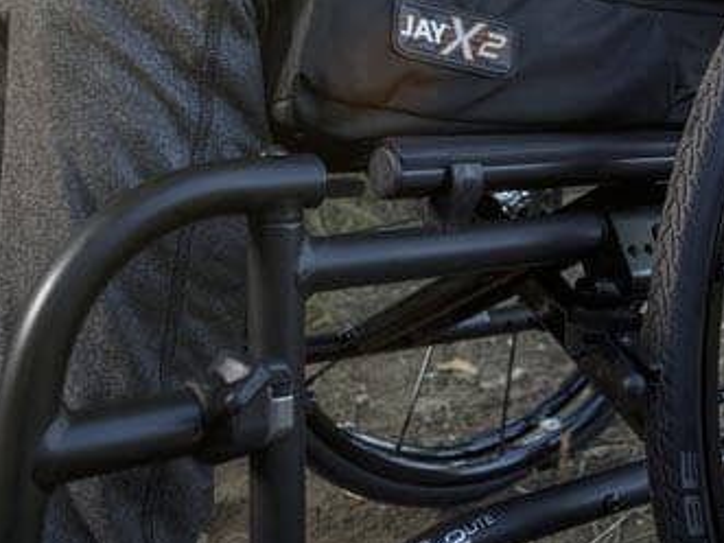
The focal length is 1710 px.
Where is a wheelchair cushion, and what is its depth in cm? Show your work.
Pixel: (473, 55)
Endpoints: (272, 55), (709, 55)
Apparent size = 709 - 272 = 437 px
True size ≈ 25.7 cm
Distance = focal length · true size / apparent size = 1710 · 25.7 / 437 = 100.6 cm
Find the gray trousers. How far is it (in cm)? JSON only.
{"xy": [156, 75], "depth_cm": 91.6}
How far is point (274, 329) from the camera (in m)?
0.89
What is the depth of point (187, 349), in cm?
94.4
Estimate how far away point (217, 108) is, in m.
0.94
